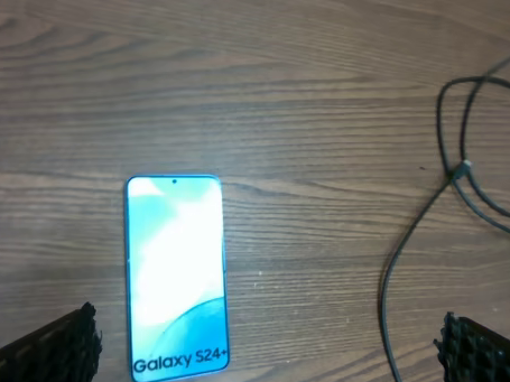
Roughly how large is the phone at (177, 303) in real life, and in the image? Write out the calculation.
Physical size ≈ 15.7 cm
Endpoints: (173, 176), (180, 377)
Size in pixels = √((180 − 173)² + (377 − 176)²) = 201 px
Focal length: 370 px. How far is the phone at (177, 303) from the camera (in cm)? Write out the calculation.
Depth = focal length × physical size / size in pixels = 370 × 15.7 / 201 = 28.9 cm
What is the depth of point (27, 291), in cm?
25.8
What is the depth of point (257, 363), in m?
0.31
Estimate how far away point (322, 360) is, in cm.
32.9
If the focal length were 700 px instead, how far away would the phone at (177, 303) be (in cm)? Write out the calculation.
Depth = focal length × physical size / size in pixels = 700 × 15.7 / 201 = 54.7 cm
